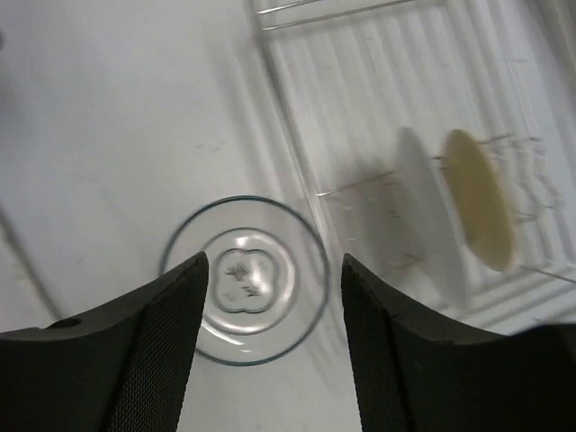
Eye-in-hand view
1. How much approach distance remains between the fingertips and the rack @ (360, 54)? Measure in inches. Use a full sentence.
The approach depth from the fingertips to the rack @ (360, 54) is about 13.7 inches.
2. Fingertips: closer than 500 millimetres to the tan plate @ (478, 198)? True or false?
True
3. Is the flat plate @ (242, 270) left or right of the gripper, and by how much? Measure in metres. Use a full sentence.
The left/right displacement of the flat plate @ (242, 270) relative to the tool tip is 0.045 metres to the left.
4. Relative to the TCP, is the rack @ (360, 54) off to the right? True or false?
True
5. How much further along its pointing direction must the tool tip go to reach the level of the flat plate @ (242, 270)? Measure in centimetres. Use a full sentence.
The gripper's remaining advance to be level with the flat plate @ (242, 270) is 12.4 centimetres.
